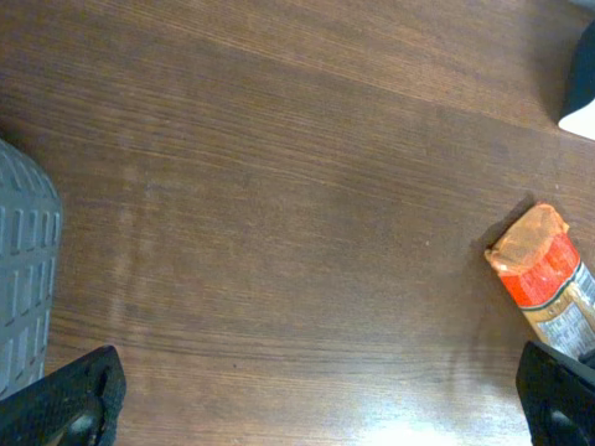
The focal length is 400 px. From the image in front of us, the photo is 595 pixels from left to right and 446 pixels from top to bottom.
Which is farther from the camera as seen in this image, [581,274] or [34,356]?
[581,274]

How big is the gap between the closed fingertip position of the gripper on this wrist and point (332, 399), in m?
0.312

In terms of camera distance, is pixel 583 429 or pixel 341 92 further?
pixel 341 92

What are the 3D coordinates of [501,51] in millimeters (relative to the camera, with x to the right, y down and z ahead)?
(212, -179, 403)

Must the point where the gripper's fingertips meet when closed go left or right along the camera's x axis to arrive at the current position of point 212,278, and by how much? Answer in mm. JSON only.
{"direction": "left", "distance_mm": 79}

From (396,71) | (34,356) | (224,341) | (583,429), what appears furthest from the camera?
(396,71)

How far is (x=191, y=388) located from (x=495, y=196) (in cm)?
34.6

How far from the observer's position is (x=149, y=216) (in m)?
0.348

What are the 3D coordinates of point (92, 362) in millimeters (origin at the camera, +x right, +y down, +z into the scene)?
(-44, 30, 90)

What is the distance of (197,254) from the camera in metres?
0.355

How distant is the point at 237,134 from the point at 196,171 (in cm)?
4.8

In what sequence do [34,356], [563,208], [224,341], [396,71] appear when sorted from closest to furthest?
[34,356]
[224,341]
[396,71]
[563,208]

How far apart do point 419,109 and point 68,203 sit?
324 millimetres

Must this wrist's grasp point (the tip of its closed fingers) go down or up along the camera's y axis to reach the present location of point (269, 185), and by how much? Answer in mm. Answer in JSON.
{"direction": "up", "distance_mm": 68}

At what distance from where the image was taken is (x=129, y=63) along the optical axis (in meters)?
0.345

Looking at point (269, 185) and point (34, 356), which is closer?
point (34, 356)

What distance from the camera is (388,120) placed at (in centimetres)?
38.3

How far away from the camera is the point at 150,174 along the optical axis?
348 mm

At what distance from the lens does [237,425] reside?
14.23 inches

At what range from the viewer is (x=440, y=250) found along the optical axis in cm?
39.4

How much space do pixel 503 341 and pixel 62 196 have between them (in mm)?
437

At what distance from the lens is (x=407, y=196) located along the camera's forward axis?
38.7 cm

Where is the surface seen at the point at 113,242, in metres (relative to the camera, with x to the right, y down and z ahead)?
(-0.152, 0.016, 0.343)

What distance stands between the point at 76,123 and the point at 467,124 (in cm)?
35.8

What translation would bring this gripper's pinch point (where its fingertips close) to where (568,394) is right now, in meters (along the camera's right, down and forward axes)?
(0.045, -0.002, -0.024)

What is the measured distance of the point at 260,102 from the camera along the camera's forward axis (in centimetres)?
36.3

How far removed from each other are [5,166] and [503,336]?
1.445 ft
